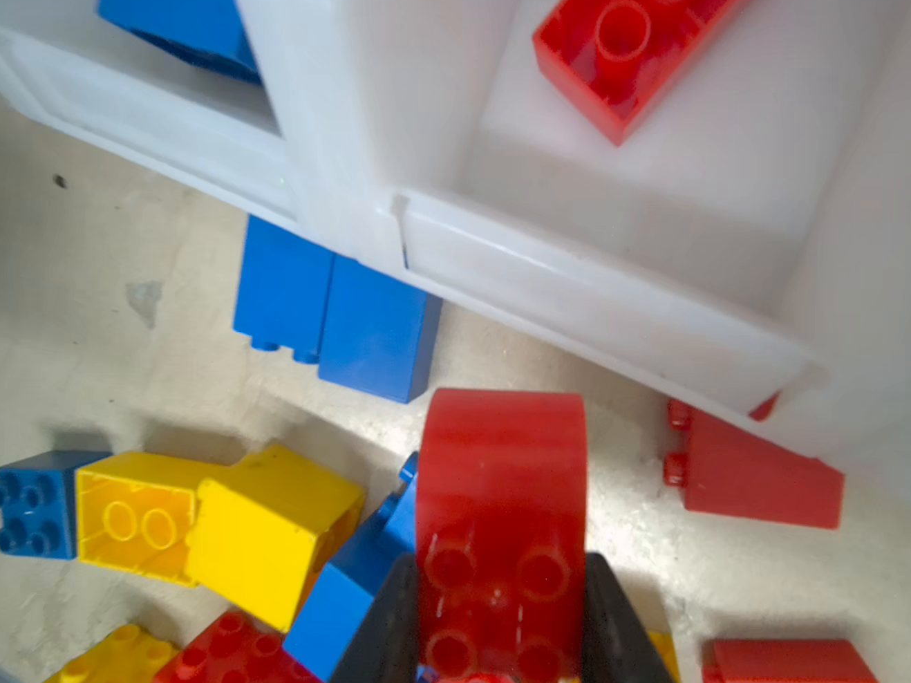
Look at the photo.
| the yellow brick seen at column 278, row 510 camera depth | 142 millimeters. |
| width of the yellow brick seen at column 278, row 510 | 45 millimeters. |
